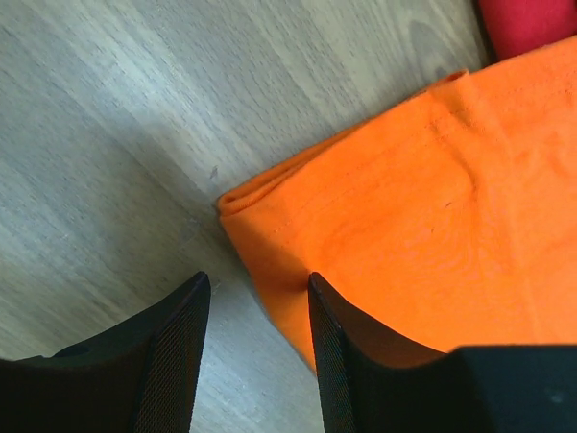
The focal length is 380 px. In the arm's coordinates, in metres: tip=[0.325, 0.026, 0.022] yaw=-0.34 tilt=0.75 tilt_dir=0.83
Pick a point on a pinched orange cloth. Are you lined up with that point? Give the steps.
Pinched orange cloth: at (435, 210)
Going straight down, the gripper lands at: (252, 278)
Gap right in the picture ≈ 0.080 m
Gap up in the picture ≈ 0.025 m
Picture right, in the arm's axes = (cos(yaw), sin(yaw)) = (cos(-0.34), sin(-0.34)) = (0.943, -0.333)
Picture up, in the arm's axes = (-sin(yaw), cos(yaw)) = (0.333, 0.943)
Move = gap right * picture right + gap up * picture up = 0.080 * (0.943, -0.333) + 0.025 * (0.333, 0.943) = (0.084, -0.003) m
New position = tip + move = (0.325, 0.026) + (0.084, -0.003) = (0.409, 0.023) m
Length of the move = sqrt(0.084^2 + (-0.003)^2) = 0.084 m
Lined up (within 0.02 m)? 0.084 >= 0.02, so no
